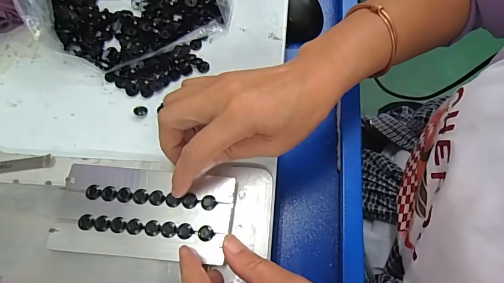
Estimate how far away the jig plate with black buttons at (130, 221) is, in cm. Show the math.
Opposite edges: (60, 206), (232, 222)
Real span ≈ 12.6 cm
Span in the image = √((232 - 60)² + (222 - 206)²) = 173 px
Focal length ≈ 350 px
Distance from the camera = focal length · real span / span in the image = 350 · 12.6 / 173 = 25.5 cm
